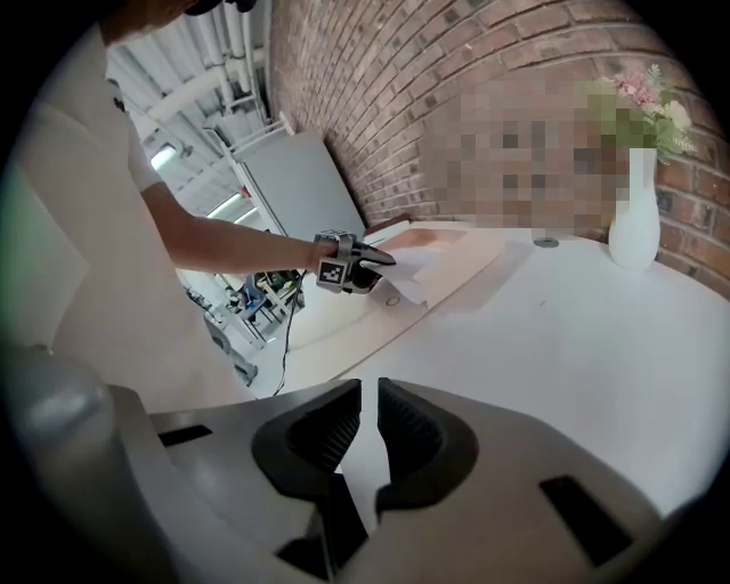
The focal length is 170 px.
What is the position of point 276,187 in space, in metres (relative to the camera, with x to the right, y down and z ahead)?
(-0.584, -0.695, 0.966)

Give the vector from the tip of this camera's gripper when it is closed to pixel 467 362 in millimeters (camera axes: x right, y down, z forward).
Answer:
(148, 43, 102)

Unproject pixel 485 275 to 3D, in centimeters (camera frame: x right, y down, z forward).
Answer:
(24.6, -3.5, 30.9)

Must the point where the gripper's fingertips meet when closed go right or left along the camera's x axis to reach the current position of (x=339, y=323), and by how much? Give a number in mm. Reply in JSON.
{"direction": "left", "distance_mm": 56}

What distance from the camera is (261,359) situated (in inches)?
75.05

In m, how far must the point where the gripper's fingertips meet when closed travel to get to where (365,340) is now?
0.229

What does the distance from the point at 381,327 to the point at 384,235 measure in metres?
0.574

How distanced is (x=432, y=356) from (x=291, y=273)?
244.3 centimetres

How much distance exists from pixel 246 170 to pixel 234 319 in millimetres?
2124

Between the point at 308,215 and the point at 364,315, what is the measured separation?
39.63 inches

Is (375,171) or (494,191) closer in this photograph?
(494,191)

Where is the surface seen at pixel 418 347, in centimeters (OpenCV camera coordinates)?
(8.6, 8.9, 26.6)

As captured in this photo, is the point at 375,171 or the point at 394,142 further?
the point at 375,171

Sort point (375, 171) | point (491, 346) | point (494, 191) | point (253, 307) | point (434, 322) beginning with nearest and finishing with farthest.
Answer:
point (491, 346) → point (434, 322) → point (494, 191) → point (375, 171) → point (253, 307)

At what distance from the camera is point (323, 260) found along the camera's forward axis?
324mm

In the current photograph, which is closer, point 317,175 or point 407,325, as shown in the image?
point 407,325

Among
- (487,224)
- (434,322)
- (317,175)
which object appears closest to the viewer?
(434,322)

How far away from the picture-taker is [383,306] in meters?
0.391

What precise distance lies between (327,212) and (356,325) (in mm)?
1039

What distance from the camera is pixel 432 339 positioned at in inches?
10.40

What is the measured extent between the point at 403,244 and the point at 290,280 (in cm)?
210.2

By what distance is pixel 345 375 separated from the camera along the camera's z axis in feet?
0.927

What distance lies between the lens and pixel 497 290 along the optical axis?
0.880ft

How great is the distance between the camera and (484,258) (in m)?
0.320

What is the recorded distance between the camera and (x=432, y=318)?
29.6 centimetres

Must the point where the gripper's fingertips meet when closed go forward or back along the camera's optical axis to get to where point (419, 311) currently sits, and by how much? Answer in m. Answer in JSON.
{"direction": "forward", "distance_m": 0.217}

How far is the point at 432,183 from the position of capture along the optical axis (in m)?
0.592
